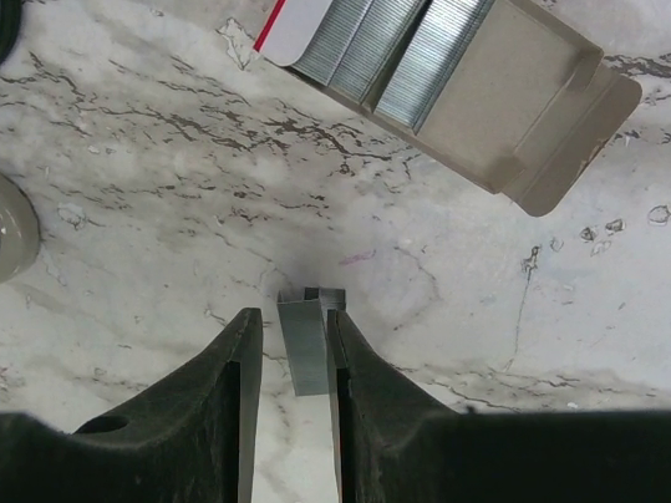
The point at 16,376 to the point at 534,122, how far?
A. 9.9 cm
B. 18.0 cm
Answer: B
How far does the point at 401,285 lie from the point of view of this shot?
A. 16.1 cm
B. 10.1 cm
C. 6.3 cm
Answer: A
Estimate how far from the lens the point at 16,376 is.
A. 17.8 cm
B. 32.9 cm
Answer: A
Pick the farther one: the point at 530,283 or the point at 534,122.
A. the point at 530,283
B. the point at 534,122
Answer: A
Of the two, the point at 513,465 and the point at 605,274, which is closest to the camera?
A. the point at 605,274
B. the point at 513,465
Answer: B
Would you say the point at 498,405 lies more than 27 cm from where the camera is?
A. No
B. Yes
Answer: A
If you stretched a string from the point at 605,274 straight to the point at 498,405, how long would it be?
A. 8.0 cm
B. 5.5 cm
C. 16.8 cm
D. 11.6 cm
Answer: B
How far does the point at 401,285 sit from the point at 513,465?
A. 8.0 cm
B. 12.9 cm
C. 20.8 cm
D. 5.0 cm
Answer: B
